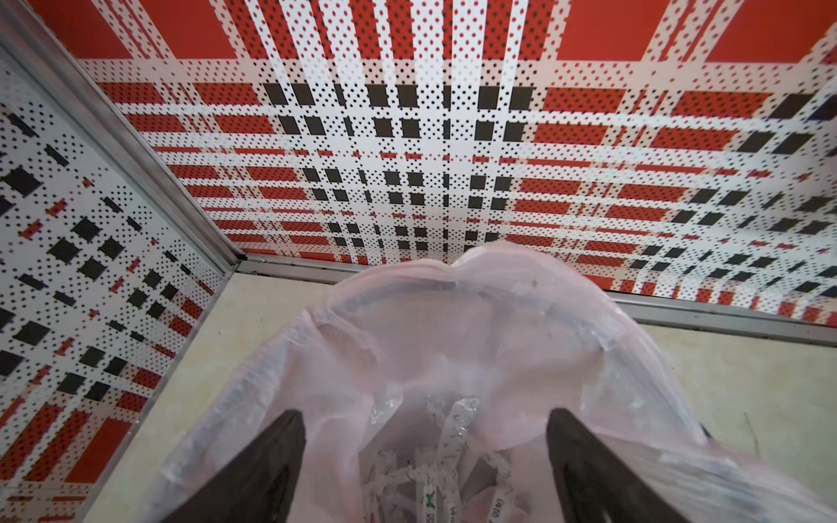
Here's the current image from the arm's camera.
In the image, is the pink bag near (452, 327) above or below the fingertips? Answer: above
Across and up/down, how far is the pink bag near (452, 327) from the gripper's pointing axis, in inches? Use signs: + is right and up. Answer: (0.7, -1.2)
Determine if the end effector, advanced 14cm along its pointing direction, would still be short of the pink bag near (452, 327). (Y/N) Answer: N
